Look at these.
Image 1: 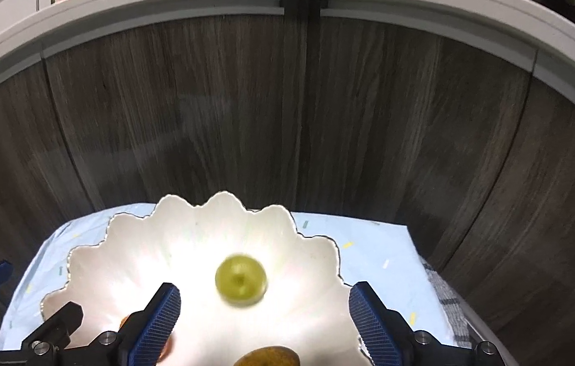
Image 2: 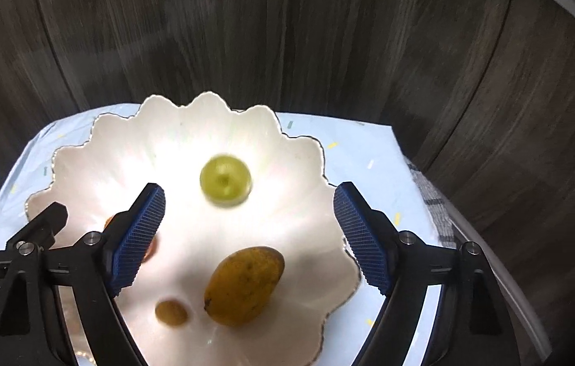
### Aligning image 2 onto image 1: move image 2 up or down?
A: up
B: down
B

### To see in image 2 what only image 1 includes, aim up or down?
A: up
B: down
A

